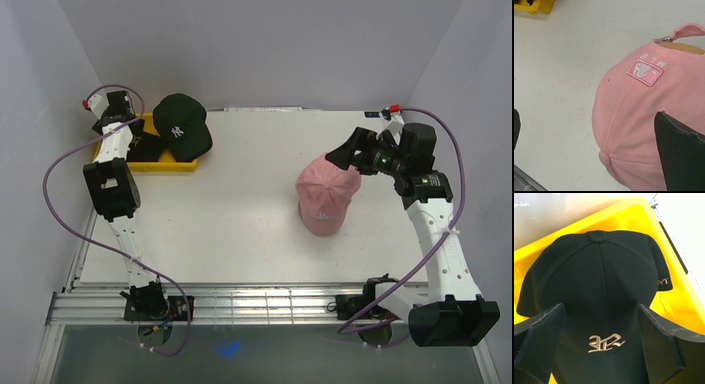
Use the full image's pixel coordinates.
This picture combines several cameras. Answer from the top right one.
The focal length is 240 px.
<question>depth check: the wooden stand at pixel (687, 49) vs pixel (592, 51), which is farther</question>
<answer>Pixel (592, 51) is further.</answer>
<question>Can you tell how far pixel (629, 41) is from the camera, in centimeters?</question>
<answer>It's 47.7cm away.</answer>
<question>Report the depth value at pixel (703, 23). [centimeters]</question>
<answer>Maybe 40.6cm.</answer>
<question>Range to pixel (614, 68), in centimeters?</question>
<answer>Its depth is about 22.7cm.</answer>
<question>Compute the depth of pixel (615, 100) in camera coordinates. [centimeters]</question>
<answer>Roughly 20.4cm.</answer>
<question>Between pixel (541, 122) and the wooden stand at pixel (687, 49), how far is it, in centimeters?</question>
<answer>My estimate is 45.7cm.</answer>
